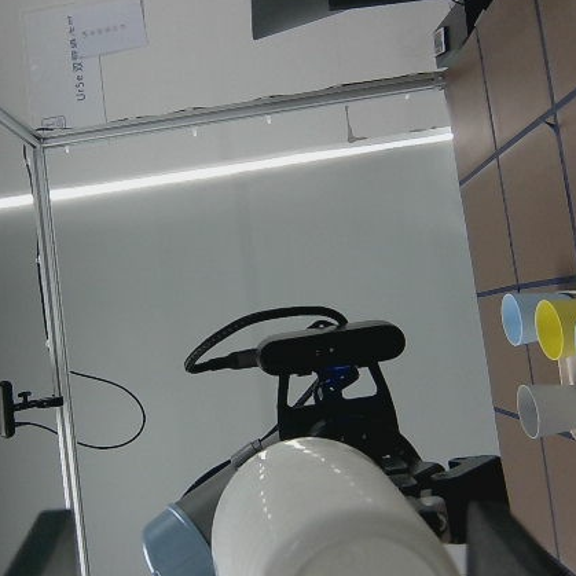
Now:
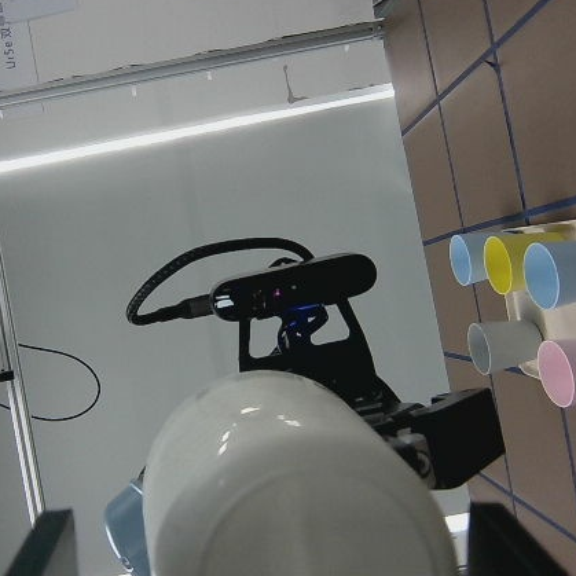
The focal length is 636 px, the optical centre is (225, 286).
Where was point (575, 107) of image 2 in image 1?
out of view
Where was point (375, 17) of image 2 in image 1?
[438, 67]
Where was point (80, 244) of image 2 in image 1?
[135, 272]
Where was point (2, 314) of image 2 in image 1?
[56, 341]
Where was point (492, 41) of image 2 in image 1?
[553, 103]
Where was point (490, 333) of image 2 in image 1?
[539, 396]
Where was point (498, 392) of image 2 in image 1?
[549, 456]
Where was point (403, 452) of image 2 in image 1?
moved
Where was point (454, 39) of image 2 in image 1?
[514, 96]
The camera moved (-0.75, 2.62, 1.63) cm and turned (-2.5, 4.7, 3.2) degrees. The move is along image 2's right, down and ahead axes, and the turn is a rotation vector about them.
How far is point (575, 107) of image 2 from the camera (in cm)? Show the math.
Match in image 1: out of view, so can't triangulate
Estimated depth ≈ 72.8 cm
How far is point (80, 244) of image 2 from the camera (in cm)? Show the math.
Match in image 1: (135, 272)
Lens distortion: small
Without the rotation = (135, 272) rotated by (2.5, -4.7, -3.2) degrees = (79, 250)
Parallax in y = 250 - 244 = 6 px, too small to triangulate
Estimated depth ≈ 233.2 cm
